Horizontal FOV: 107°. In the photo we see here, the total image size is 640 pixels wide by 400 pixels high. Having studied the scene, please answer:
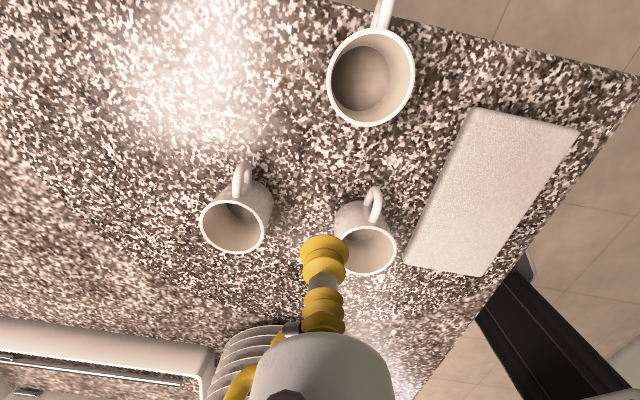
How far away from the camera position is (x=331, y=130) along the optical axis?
311 mm

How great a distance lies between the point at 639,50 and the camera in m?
0.990

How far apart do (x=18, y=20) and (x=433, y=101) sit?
1.581 ft

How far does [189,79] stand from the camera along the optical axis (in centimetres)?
28.9

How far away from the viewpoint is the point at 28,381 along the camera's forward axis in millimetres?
623

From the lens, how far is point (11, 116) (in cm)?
31.5

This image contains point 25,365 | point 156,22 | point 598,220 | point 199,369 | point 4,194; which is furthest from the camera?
point 598,220

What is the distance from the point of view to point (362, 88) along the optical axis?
0.283m

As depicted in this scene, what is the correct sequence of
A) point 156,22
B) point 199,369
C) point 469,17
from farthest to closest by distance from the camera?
1. point 469,17
2. point 199,369
3. point 156,22

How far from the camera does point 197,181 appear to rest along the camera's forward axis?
13.78 inches

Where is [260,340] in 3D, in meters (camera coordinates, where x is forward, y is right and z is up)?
(0.459, -0.114, -0.269)

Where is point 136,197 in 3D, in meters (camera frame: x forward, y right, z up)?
(0.365, -0.280, 0.004)

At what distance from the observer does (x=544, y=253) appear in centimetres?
147.3

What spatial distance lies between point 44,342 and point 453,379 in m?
2.729

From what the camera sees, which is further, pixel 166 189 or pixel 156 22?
pixel 166 189

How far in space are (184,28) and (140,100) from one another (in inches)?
4.17

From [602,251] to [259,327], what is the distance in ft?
6.838

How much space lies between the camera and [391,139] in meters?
0.315

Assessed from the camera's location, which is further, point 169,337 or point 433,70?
point 169,337

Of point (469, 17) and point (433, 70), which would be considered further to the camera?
point (469, 17)

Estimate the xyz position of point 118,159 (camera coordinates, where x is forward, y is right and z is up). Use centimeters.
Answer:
(33.8, -28.5, 5.7)

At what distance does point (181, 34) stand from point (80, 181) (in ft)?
0.884

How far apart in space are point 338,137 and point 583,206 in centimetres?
175.2
